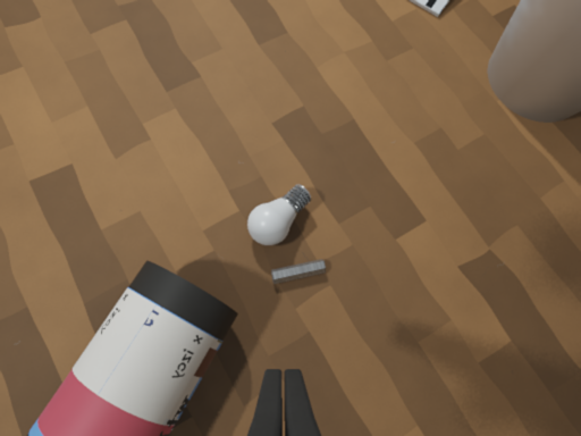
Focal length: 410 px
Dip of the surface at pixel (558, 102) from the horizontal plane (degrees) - 82 deg
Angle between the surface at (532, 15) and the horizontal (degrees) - 84 deg
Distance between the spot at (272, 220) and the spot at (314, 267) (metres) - 0.04 meters
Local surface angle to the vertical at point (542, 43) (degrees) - 7 deg
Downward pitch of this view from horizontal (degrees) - 71 deg
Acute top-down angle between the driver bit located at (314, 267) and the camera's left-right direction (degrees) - 13 deg
